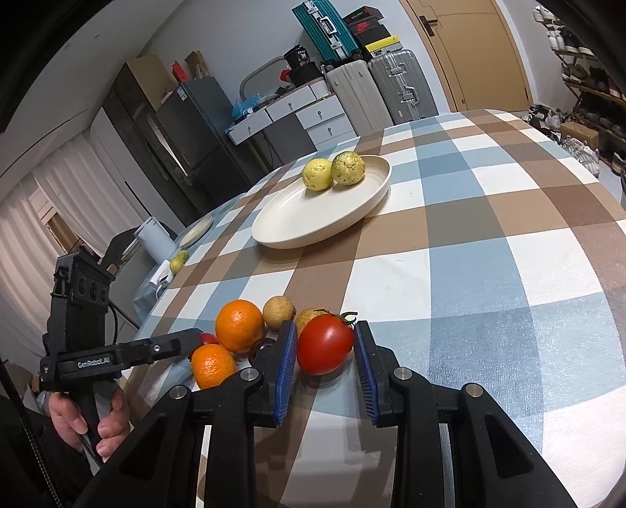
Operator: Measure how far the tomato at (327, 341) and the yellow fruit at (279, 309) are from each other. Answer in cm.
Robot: about 6.0 centimeters
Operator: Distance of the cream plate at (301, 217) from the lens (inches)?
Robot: about 11.1 inches
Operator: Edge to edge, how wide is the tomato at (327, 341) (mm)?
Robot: about 26 millimeters
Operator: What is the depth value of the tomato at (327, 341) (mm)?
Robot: about 110 millimeters
